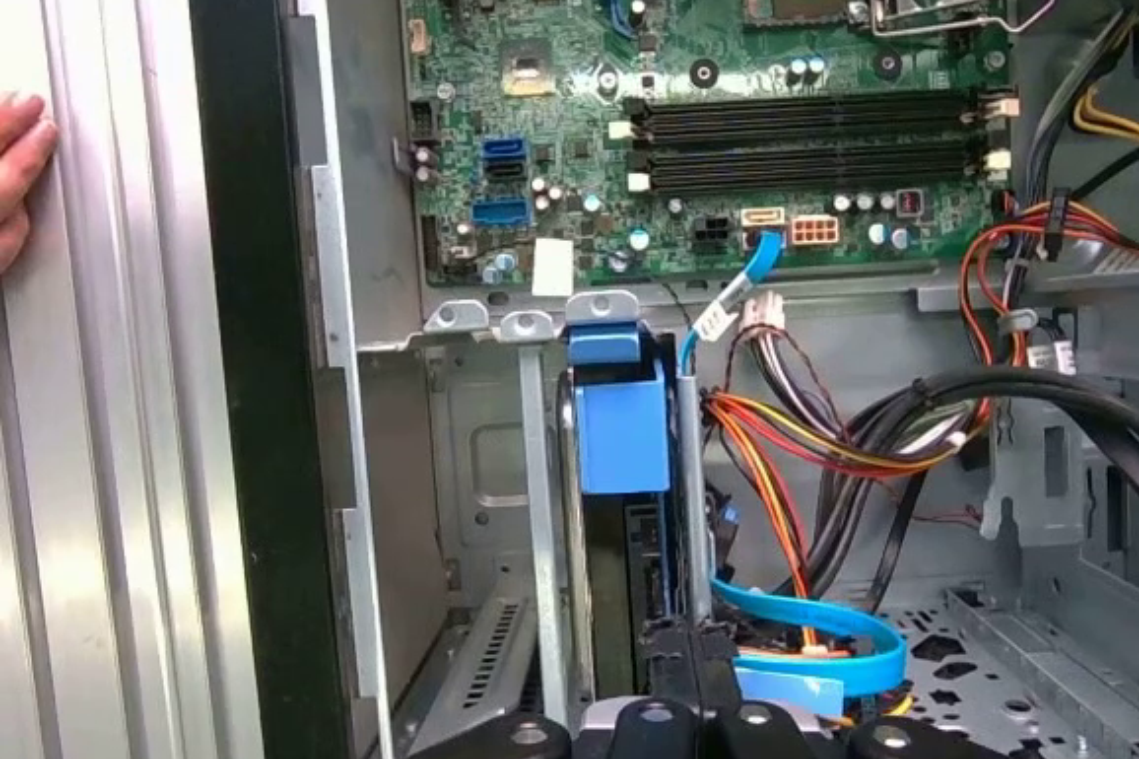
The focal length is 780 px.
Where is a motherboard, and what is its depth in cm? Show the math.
Position in the image: (655, 79)
Edges: (410, 93), (1007, 93)
Size in the image = 1007 - 410 = 597 px
Actual size: about 24.3 cm
Distance from the camera = focal length * actual size / size in the image = 780 * 24.3 / 597 = 31.7 cm
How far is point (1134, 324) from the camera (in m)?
0.256
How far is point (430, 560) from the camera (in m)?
0.318
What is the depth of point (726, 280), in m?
0.339
